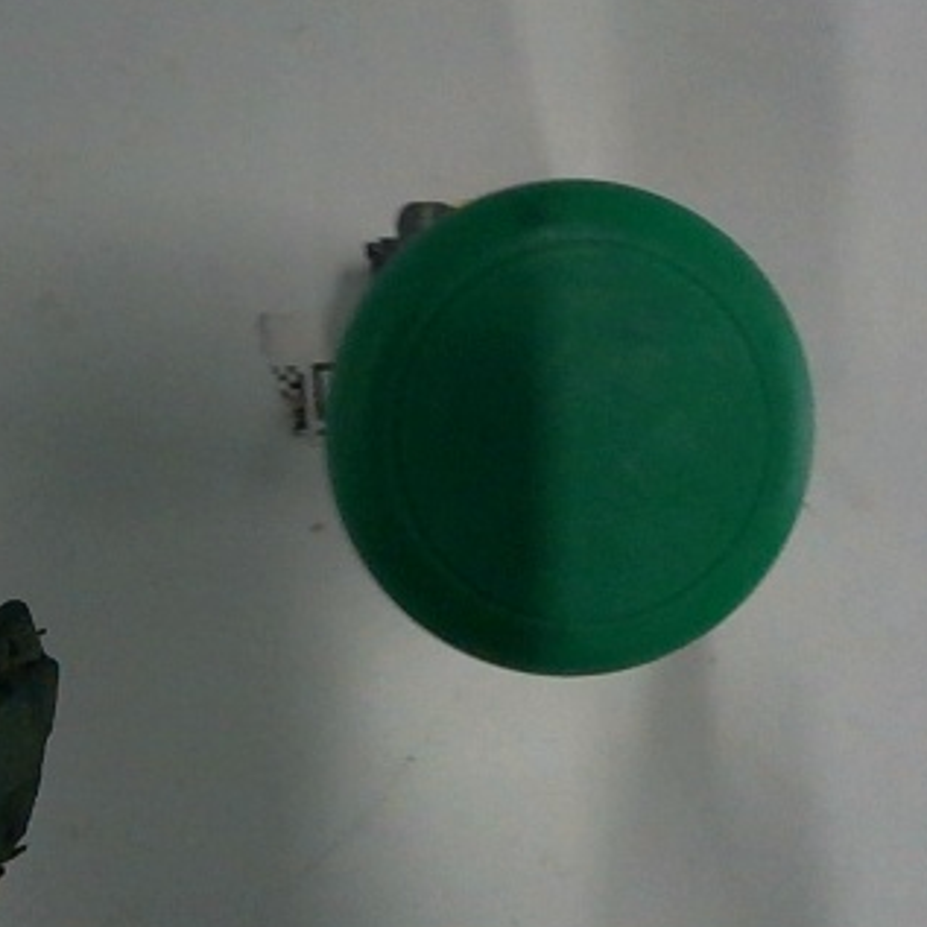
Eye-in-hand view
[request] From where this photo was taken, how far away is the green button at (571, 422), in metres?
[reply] 0.090
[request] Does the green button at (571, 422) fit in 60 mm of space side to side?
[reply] Yes.
